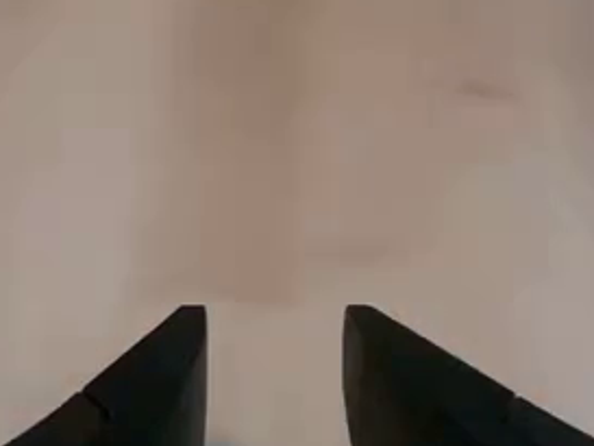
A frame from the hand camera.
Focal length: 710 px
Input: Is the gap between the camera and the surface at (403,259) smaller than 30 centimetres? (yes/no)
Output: Yes.
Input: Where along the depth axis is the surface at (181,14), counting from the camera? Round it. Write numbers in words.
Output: Twenty-four centimetres.
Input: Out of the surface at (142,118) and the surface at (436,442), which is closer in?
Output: The surface at (436,442).
